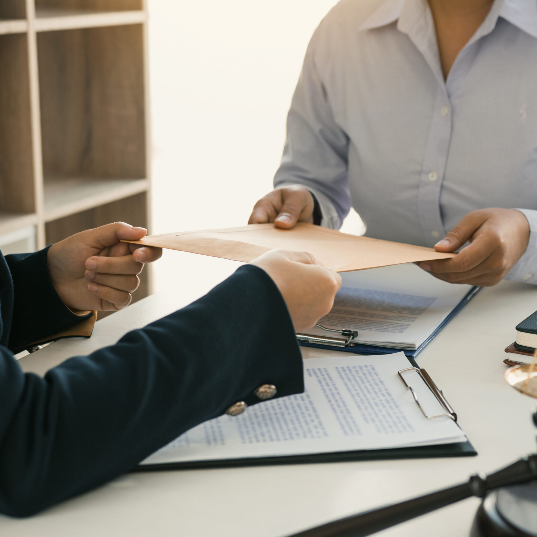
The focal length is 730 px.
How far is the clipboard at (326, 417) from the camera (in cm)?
73.6
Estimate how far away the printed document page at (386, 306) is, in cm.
118.7
